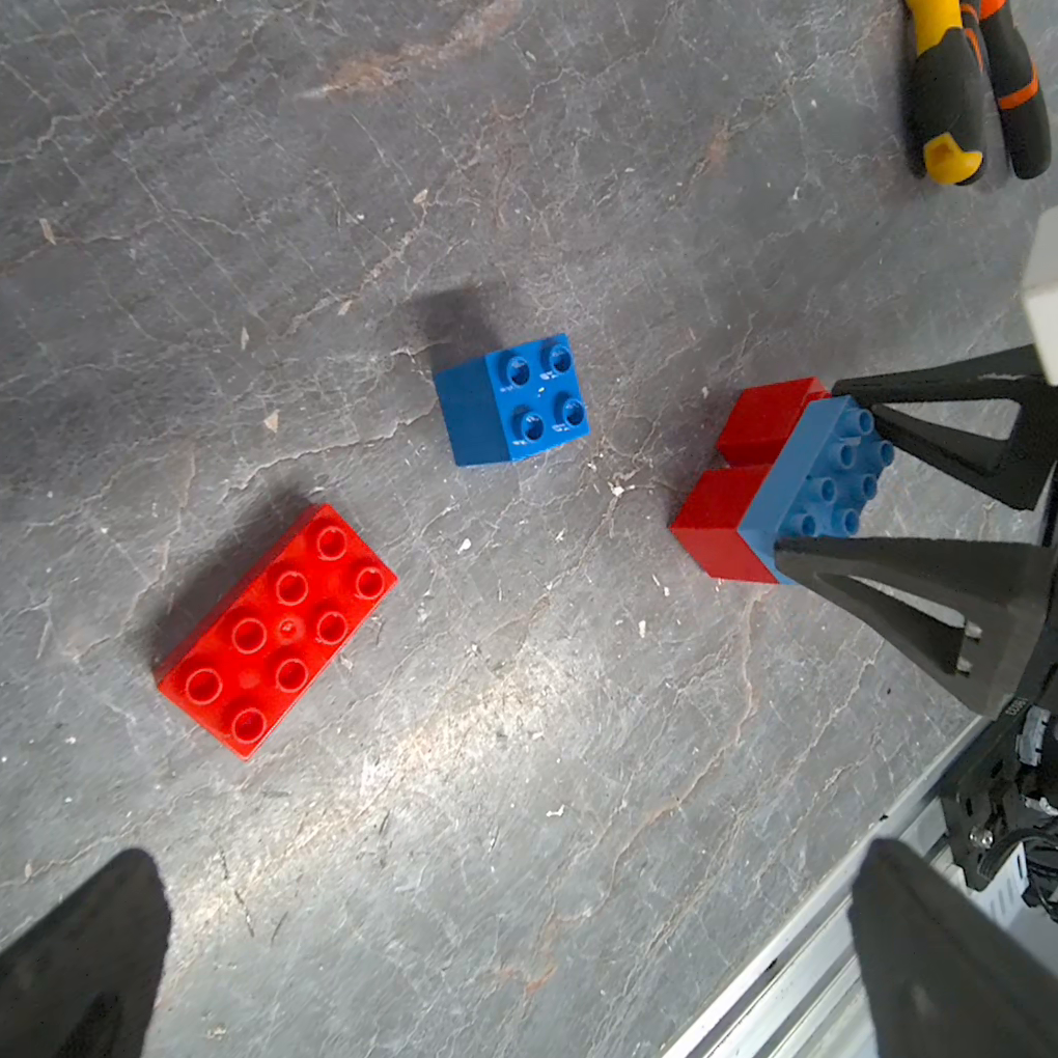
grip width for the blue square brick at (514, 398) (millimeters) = 32
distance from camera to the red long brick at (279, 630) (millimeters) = 197
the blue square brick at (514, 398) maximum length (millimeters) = 47
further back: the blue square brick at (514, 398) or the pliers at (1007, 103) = pliers
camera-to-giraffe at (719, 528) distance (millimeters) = 273
